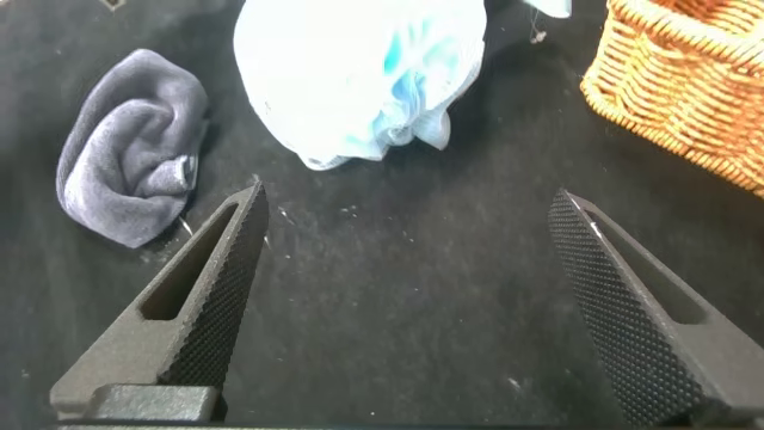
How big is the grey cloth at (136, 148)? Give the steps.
Physical span ~ 12.6 cm
Endpoints: (95, 231), (178, 67)
Span in the image = sqrt((178 - 95)**2 + (231 - 67)**2) = 184 px
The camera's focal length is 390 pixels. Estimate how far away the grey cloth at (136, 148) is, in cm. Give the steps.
Depth = focal length * physical span / span in the image = 390 * 12.6 / 184 = 26.7 cm
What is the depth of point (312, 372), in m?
0.202
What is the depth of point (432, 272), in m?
0.204
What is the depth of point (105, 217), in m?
0.252
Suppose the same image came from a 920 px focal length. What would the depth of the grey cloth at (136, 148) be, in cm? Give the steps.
Depth = focal length * physical span / span in the image = 920 * 12.6 / 184 = 63.0 cm
